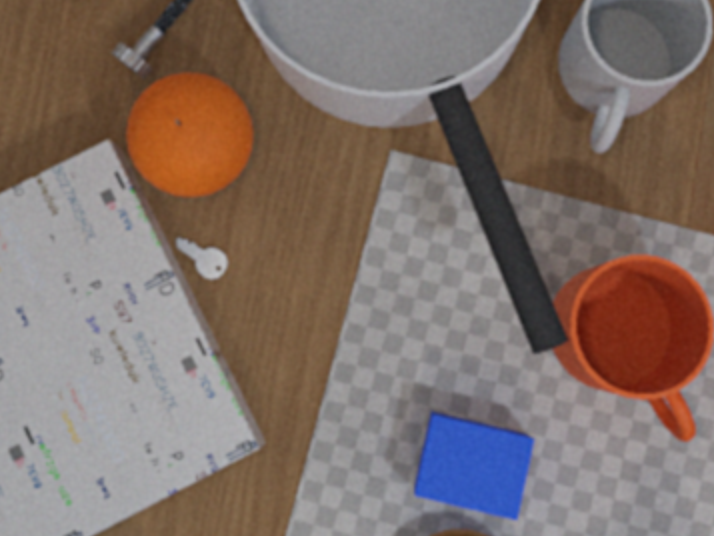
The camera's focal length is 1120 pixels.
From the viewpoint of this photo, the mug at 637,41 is 30.7 in away.
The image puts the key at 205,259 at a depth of 30.7 in.
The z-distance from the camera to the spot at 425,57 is 30.8 in.
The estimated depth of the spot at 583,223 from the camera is 30.5 in.
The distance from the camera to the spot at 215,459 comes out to 29.1 in.
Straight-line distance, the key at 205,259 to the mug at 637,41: 13.3 in.
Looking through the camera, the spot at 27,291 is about 29.5 in away.
